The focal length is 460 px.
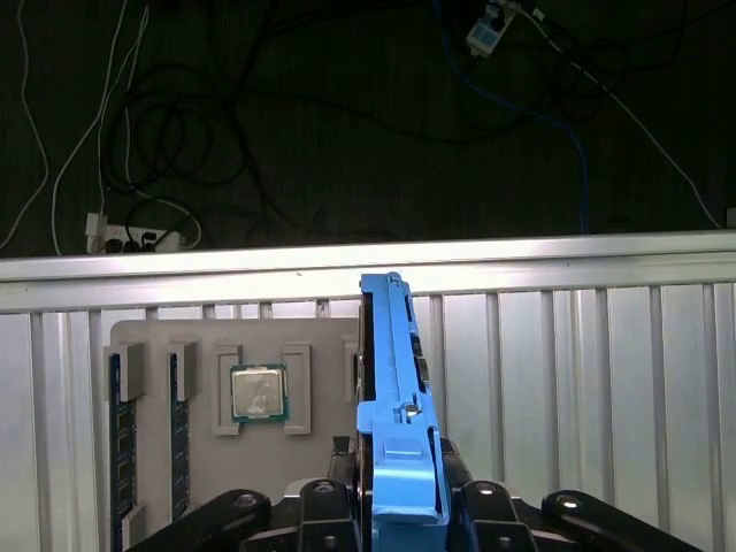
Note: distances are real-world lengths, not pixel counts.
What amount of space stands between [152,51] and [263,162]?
15.84 inches

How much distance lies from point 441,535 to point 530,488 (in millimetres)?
251

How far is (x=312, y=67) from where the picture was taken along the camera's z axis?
1.144 m

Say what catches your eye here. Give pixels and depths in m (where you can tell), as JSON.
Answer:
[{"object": "disk", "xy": [397, 381]}, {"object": "processor", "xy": [260, 393], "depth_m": 0.299}, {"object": "grey parts tray", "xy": [323, 368], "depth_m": 0.312}]

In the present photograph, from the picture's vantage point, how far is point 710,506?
12.93 inches

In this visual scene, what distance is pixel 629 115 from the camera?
117.8 centimetres

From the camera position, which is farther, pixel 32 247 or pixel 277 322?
pixel 32 247

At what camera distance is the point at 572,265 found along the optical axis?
0.325 metres

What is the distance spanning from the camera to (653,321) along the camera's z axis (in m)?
0.328

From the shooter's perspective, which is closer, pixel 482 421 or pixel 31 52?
pixel 482 421

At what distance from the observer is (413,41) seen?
3.780 feet

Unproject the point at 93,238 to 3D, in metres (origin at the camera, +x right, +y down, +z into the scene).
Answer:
(-0.669, -0.106, 1.099)

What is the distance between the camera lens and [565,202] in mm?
1173

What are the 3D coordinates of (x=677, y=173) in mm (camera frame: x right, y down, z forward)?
(817, -287, 1186)

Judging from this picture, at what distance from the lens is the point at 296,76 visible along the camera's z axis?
3.752 ft

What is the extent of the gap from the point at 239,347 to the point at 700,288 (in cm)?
33.2

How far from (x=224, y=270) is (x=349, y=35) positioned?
103.4 cm
